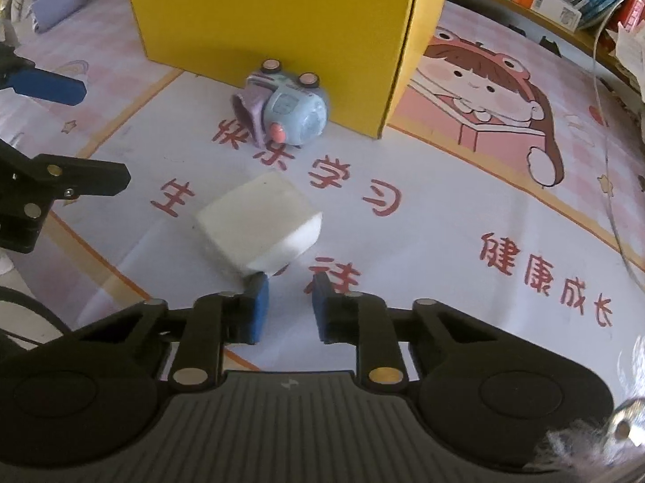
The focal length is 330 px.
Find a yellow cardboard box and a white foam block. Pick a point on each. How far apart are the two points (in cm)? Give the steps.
Yellow cardboard box: pixel (281, 11), depth ≈ 18.2 cm
White foam block: pixel (259, 225), depth ≈ 15.8 cm
Offset in the image plane ≈ 12.9 cm
Depth offset = 18.2 − 15.8 = 2.4 cm
Total distance = √(offset in the image plane² + depth offset²) = √(12.9² + 2.4²) = 13.1 cm
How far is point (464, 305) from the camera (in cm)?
16.2
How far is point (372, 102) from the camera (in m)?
0.204
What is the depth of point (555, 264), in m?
0.172
